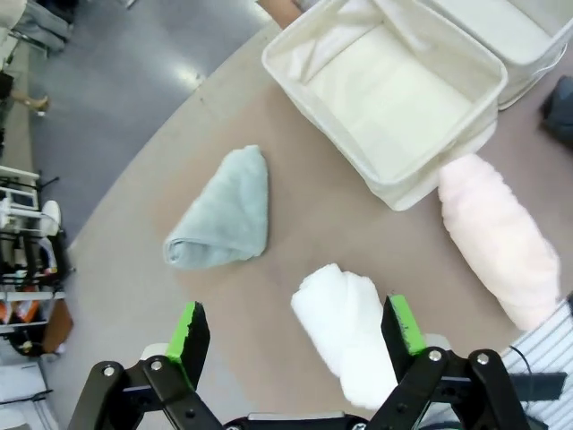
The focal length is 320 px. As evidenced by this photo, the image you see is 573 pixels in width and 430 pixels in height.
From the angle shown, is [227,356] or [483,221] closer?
[483,221]

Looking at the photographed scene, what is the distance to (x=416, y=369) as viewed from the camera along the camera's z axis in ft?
0.277

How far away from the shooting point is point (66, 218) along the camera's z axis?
7.395ft

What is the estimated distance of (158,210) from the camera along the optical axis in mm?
641

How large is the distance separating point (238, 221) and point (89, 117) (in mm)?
2545

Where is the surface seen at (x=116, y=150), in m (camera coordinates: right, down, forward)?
(-1.176, -0.470, 2.034)

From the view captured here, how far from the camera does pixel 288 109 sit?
0.537 m

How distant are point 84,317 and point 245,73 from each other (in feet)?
6.718

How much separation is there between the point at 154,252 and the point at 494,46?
1834mm

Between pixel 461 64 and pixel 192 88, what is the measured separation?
1751mm

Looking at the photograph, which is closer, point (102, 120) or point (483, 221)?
point (483, 221)

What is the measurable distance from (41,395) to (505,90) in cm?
377.9

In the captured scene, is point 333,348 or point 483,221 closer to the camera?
point 483,221

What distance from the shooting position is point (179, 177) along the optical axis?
0.624 meters

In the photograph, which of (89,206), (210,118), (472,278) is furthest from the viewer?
(89,206)

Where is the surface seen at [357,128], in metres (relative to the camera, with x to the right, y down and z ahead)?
(0.113, -0.138, 0.481)

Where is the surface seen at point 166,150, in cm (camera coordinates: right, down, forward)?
(-70.7, -40.0, 182.0)

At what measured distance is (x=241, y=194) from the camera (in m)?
0.480

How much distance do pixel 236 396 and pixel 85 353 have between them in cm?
142.1

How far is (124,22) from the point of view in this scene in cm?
227.4

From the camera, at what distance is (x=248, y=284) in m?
0.541

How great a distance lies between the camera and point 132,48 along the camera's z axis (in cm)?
213.9

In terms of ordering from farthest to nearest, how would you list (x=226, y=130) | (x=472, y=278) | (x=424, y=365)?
1. (x=226, y=130)
2. (x=472, y=278)
3. (x=424, y=365)
